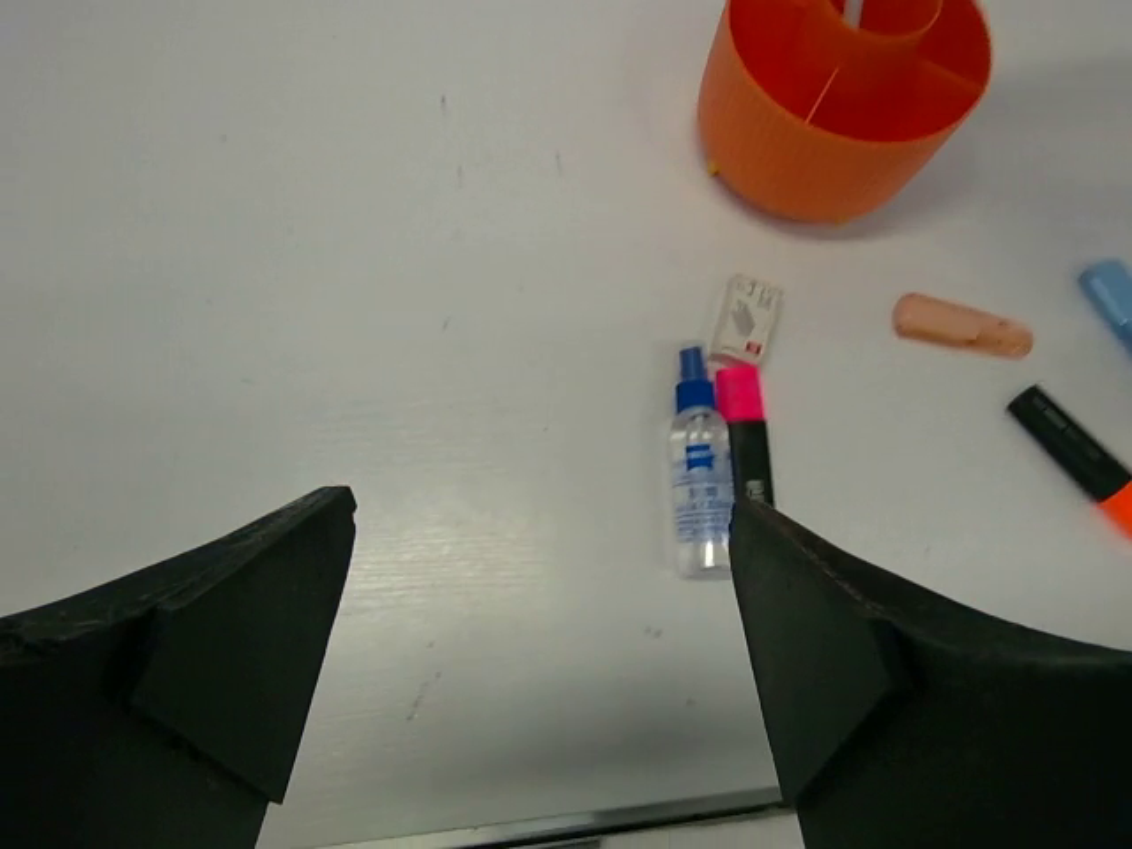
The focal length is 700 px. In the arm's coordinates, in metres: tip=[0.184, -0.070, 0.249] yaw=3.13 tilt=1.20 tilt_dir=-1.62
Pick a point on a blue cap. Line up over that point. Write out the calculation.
Blue cap: pixel (694, 390)
Going straight down, the gripper lands at: (511, 598)
Gap right in the image ~ 0.097 m
Gap up in the image ~ 0.113 m
Image right, in the arm's axes = (cos(yaw), sin(yaw)) = (cos(3.13), sin(3.13)) = (-1.000, 0.012)
Image up, in the arm's axes = (-sin(yaw), cos(yaw)) = (-0.012, -1.000)
Move = gap right * image right + gap up * image up = 0.097 * (-1.000, 0.012) + 0.113 * (-0.012, -1.000) = (-0.098, -0.112) m
Goal = tip + move = (0.184, -0.070) + (-0.098, -0.112) = (0.086, -0.182) m
Length of the move = sqrt((-0.098)**2 + (-0.112)**2) = 0.149 m
Lined up before moving (within 0.02 m)? 0.149 >= 0.02, so no
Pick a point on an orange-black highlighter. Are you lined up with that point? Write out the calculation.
Orange-black highlighter: pixel (1083, 458)
Going straight down, the gripper lands at: (511, 598)
Gap right in the image ~ 0.326 m
Gap up in the image ~ 0.083 m
Image right, in the arm's axes = (cos(yaw), sin(yaw)) = (cos(3.13), sin(3.13)) = (-1.000, 0.012)
Image up, in the arm's axes = (-sin(yaw), cos(yaw)) = (-0.012, -1.000)
Move = gap right * image right + gap up * image up = 0.326 * (-1.000, 0.012) + 0.083 * (-0.012, -1.000) = (-0.327, -0.079) m
Goal = tip + move = (0.184, -0.070) + (-0.327, -0.079) = (-0.143, -0.149) m
Length of the move = sqrt((-0.327)**2 + (-0.079)**2) = 0.336 m
Lined up (within 0.02 m)? 0.336 >= 0.02, so no
